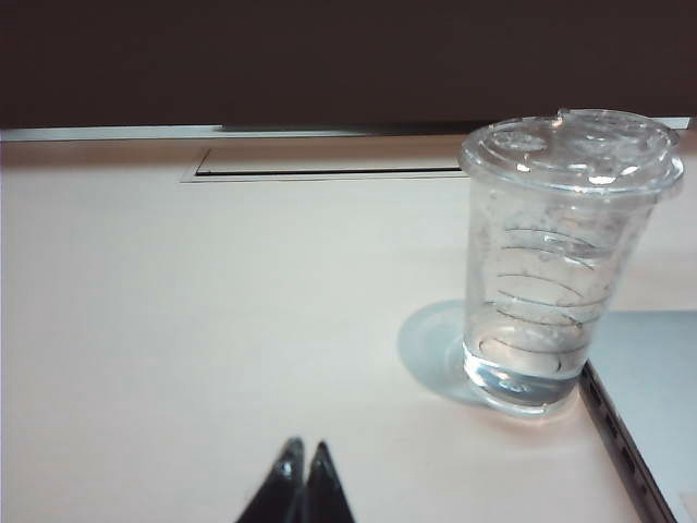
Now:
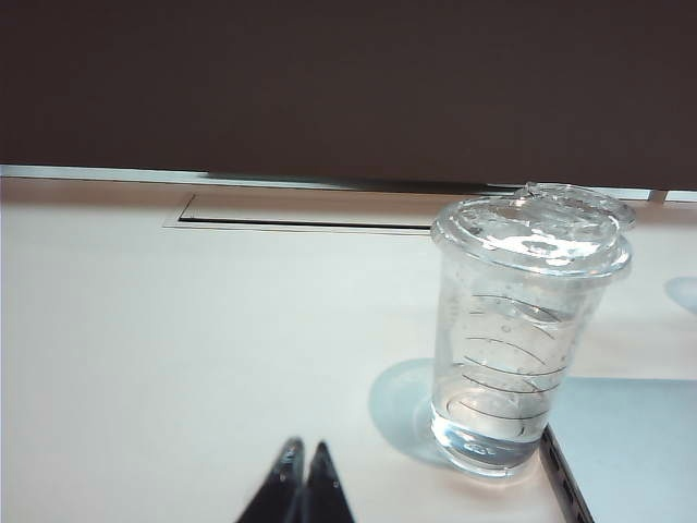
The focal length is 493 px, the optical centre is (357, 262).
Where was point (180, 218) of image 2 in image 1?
[196, 173]
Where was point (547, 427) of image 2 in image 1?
[587, 362]
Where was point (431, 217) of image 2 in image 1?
[455, 158]
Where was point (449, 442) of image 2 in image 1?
[483, 381]
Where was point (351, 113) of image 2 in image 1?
[365, 51]
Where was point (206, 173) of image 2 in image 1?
[222, 126]
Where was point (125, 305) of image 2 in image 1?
[148, 261]
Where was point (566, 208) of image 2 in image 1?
[608, 126]
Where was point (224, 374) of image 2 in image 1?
[250, 323]
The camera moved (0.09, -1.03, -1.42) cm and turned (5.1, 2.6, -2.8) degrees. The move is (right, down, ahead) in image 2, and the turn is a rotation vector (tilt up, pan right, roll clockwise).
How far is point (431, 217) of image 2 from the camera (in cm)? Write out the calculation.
In image 1: (455, 158)
Lens distortion: small
With the camera's turn undone = (455, 158) rotated by (-5.1, -2.6, 2.8) degrees = (434, 208)
Shift in y = 208 - 217 = -9 px, too small to triangulate
Estimated depth ≈ 66.2 cm
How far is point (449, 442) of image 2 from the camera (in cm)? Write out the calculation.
In image 1: (483, 381)
Lens distortion: small
With the camera's turn undone = (483, 381) rotated by (-5.1, -2.6, 2.8) degrees = (455, 433)
Shift in y = 433 - 442 = -9 px, too small to triangulate
Estimated depth ≈ 30.0 cm
